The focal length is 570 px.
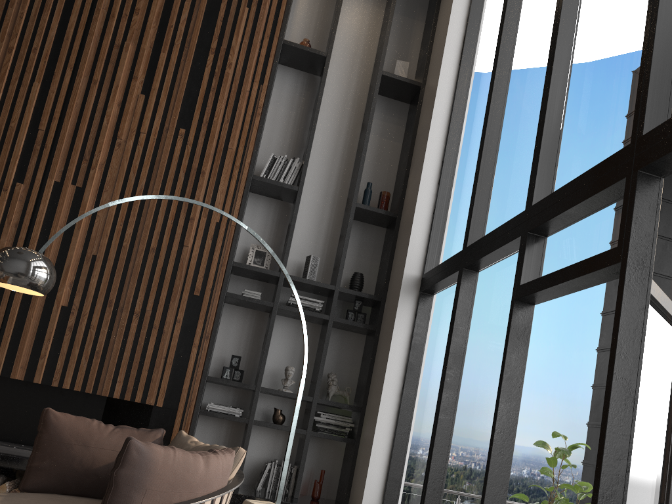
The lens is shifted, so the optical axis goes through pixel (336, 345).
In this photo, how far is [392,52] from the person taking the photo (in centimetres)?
592

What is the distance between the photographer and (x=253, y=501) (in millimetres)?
3903

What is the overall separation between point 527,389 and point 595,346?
3.04 m

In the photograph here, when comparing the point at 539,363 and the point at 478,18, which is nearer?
the point at 478,18

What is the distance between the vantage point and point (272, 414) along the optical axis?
5285 mm

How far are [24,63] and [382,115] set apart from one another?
322cm

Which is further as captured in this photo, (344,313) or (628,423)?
(344,313)

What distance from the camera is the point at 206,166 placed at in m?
4.87

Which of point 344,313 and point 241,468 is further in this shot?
point 344,313

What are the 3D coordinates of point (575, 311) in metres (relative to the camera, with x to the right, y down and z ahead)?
(9.59, -1.36, 22.96)

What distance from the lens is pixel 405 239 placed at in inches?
200

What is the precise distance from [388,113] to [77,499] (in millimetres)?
4575

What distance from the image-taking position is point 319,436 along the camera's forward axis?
5.02 metres

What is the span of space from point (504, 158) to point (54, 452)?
137 inches

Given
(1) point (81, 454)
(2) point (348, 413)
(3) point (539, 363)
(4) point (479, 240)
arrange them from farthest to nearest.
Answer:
(3) point (539, 363) → (2) point (348, 413) → (4) point (479, 240) → (1) point (81, 454)

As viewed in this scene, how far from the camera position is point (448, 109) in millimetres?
5133

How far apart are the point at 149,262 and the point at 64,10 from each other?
7.34ft

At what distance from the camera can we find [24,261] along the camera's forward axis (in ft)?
9.50

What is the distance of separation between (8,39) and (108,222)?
170 cm

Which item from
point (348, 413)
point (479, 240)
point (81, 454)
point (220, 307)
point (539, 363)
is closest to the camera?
point (81, 454)

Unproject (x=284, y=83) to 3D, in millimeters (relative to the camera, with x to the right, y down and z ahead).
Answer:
(-506, -2580, 5645)

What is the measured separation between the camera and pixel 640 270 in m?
2.31

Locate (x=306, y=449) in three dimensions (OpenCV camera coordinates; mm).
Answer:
(-253, 899, 4979)
